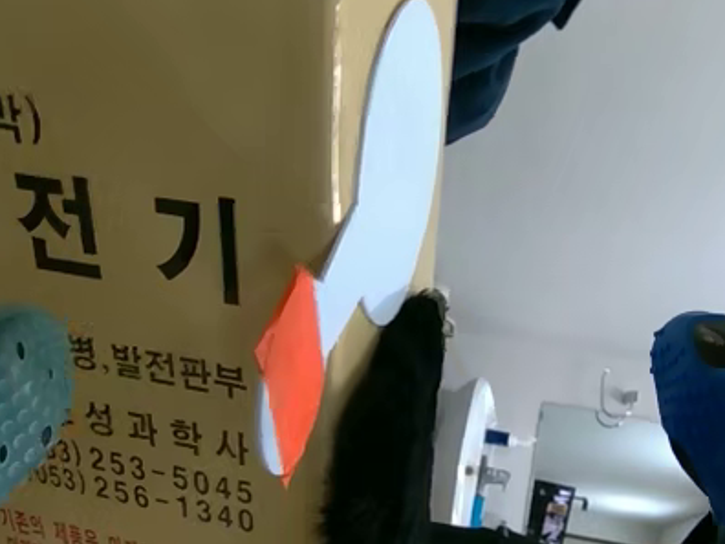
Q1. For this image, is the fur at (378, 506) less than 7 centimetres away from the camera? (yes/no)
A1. no

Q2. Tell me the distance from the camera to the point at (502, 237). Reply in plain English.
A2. I'd estimate 188.0 centimetres.

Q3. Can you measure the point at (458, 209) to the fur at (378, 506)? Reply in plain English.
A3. Roughly 169.2 centimetres in a straight line.

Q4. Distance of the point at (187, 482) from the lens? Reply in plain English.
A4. Looks like 15.5 centimetres.

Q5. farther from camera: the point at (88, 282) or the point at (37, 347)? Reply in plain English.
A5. the point at (88, 282)

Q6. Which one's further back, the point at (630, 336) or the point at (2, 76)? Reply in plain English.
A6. It's the point at (630, 336).

